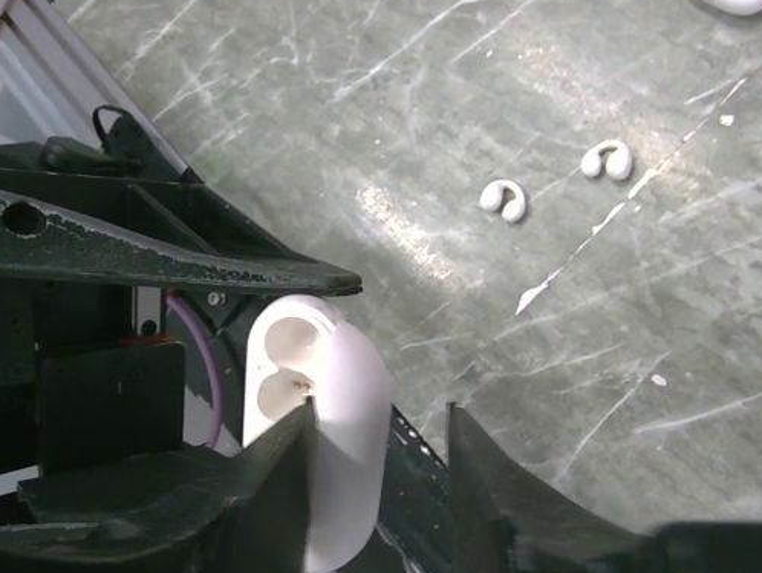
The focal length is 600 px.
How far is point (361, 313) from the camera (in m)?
0.416
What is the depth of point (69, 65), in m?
0.534
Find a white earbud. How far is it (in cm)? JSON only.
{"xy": [620, 163], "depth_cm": 32.9}
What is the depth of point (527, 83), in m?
0.360
